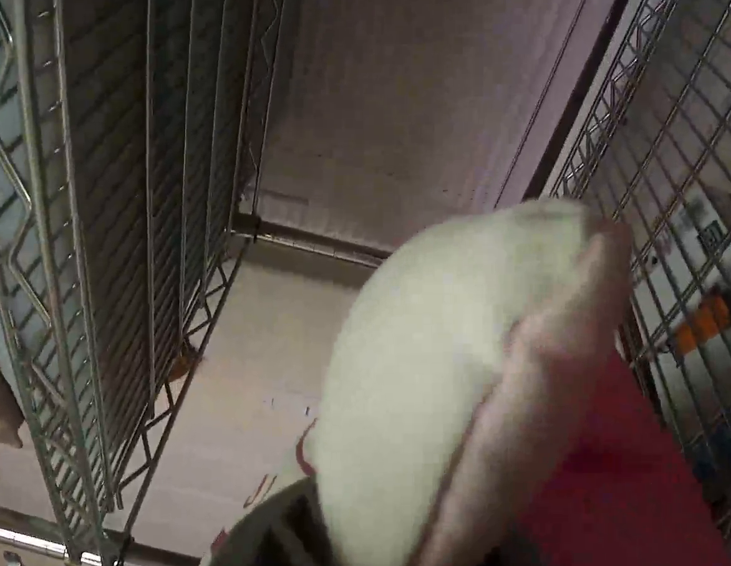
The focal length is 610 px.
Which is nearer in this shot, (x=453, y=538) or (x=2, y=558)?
(x=453, y=538)

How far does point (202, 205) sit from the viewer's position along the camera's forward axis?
55.9 cm

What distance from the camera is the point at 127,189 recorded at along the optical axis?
0.36 m

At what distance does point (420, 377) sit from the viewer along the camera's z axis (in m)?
0.09

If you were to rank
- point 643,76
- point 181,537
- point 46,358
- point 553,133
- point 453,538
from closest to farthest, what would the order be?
point 453,538
point 46,358
point 643,76
point 553,133
point 181,537

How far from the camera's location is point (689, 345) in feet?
1.38

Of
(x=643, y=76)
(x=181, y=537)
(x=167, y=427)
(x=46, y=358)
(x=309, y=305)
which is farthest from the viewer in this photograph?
(x=181, y=537)

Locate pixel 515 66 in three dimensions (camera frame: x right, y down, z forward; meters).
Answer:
(0.184, -0.269, 0.739)

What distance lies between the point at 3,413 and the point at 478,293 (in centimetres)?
45.3

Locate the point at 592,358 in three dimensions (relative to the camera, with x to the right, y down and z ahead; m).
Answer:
(0.034, 0.011, 0.089)

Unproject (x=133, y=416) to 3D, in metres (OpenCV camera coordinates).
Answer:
(-0.191, 0.108, 0.489)

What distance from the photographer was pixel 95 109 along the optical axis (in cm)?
28.8

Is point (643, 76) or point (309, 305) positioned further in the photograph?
point (309, 305)

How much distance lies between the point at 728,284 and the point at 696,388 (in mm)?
77

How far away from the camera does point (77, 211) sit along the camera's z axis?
0.28 metres

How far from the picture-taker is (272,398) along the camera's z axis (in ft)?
3.56

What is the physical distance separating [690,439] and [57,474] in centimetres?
39.9

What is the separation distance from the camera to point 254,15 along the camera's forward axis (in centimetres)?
55.3

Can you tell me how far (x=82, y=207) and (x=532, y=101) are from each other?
618mm

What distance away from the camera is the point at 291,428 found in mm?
1142

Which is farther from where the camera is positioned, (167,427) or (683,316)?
(167,427)

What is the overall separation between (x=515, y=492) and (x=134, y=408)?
1.492 feet

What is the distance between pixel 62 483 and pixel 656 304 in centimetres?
44.2
